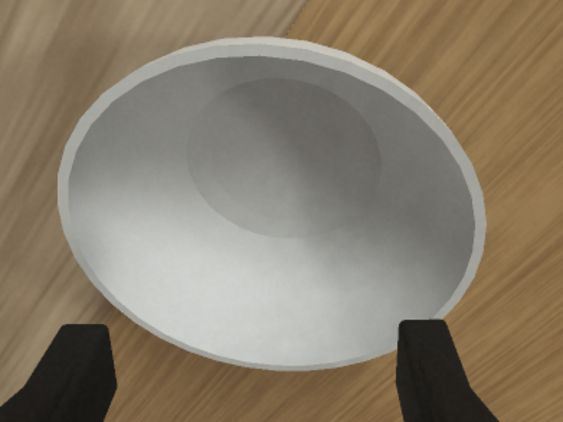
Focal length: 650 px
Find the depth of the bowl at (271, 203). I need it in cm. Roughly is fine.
It's 23 cm away.
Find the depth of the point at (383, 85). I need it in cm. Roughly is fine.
It's 15 cm away.
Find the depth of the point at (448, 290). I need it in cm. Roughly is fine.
It's 20 cm away.
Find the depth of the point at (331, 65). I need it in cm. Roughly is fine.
It's 15 cm away.
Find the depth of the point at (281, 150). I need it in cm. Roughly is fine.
It's 21 cm away.
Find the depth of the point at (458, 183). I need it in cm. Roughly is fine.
It's 18 cm away.
